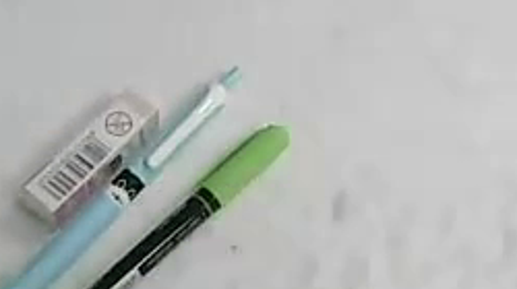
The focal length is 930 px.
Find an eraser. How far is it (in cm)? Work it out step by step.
Location: (120, 129)
Opposite edges: (35, 214), (148, 101)
Apparent size = √((148 - 35)² + (214 - 101)²) = 160 px
Actual size ≈ 6.1 cm
Distance = focal length × actual size / apparent size = 930 × 6.1 / 160 = 35.5 cm
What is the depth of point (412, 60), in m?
0.401
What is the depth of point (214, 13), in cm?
39.8
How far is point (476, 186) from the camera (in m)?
0.381
